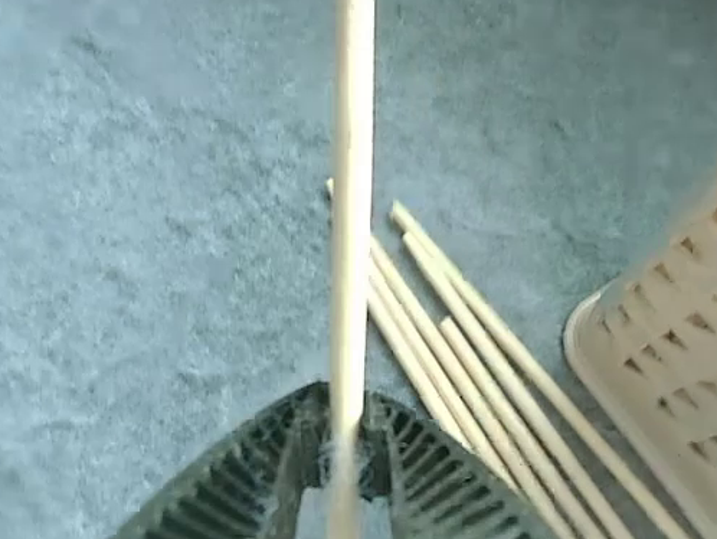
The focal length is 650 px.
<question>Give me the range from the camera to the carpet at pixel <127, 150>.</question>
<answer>Looks like 27.9 cm.</answer>
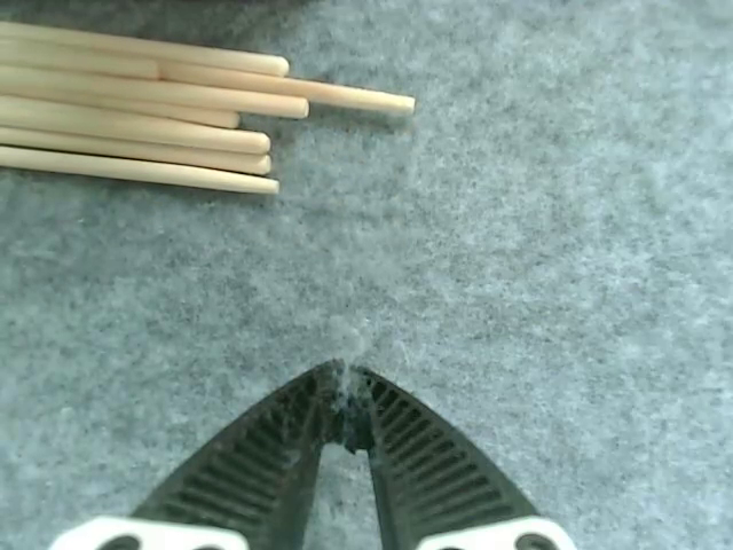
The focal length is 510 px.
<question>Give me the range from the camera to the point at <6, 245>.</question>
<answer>Looks like 14.9 cm.</answer>
